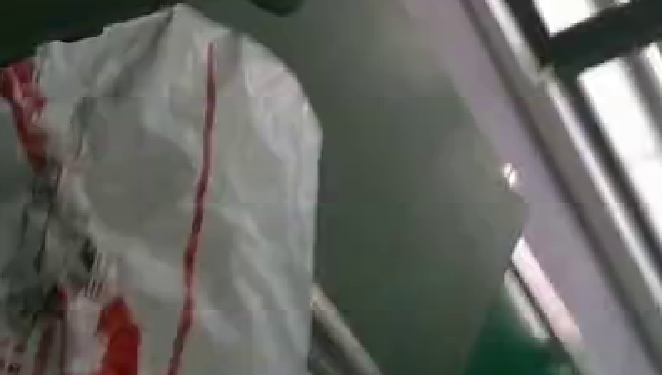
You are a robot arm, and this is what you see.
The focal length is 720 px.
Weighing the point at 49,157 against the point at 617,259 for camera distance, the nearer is the point at 49,157.
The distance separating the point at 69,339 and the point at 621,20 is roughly 2290 mm.
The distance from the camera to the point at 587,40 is 2297 mm.
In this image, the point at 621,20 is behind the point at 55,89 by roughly 1943 mm.
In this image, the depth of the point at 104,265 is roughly 279 mm.
